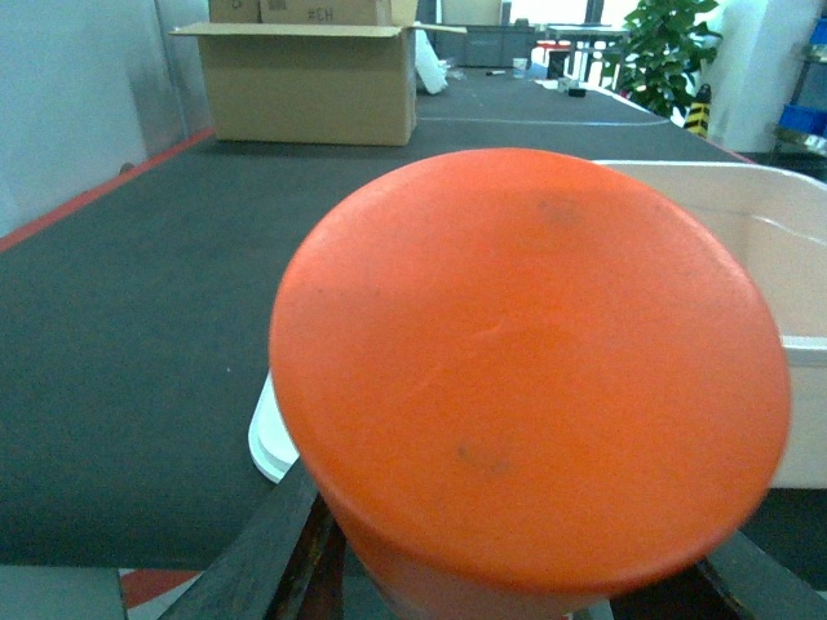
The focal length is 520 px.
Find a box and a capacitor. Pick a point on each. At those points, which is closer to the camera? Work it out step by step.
Box: pixel (790, 258), depth ≈ 48.5 cm
Capacitor: pixel (531, 376), depth ≈ 6.2 cm
Comparison: 6.2 < 48.5
Closer to the camera: capacitor
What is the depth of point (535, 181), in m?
0.070
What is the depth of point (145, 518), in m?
0.365
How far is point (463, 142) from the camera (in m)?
1.280
